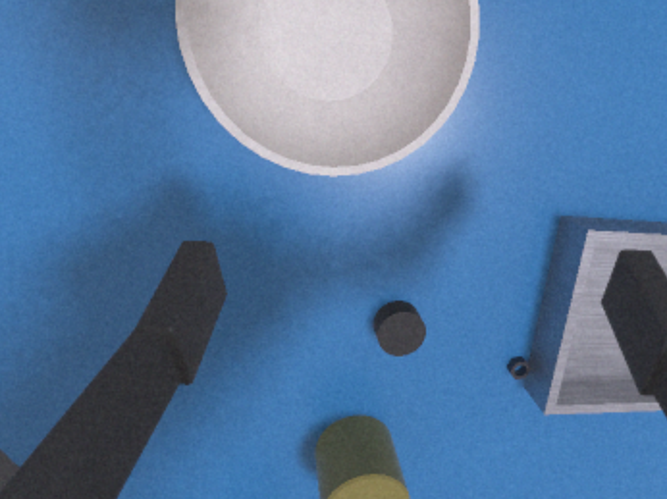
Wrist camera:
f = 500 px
TCP-closest the cap or the cylinder at column 359, row 482 = The cap.
the bowl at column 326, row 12 distance along gripper axis = 88 mm.
gripper lateral delta to the nut = Right 58 mm.
point column 68, row 382 left or right of hand = Left.
left or right from the fingertips to the bowl = Left.
fingertip plane to the nut = 54 mm.
